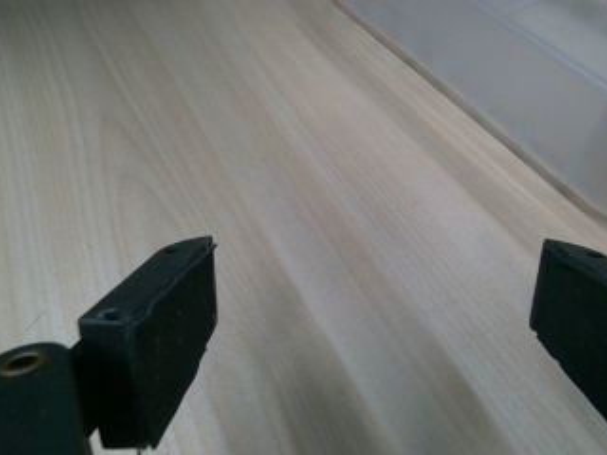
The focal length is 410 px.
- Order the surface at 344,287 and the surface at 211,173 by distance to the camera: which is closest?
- The surface at 344,287.
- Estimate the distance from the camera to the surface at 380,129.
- 7.1 inches.
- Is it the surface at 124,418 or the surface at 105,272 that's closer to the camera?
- The surface at 124,418.
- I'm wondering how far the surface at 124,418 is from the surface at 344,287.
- 3.4 inches.
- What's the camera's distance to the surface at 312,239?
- 6.0 inches.
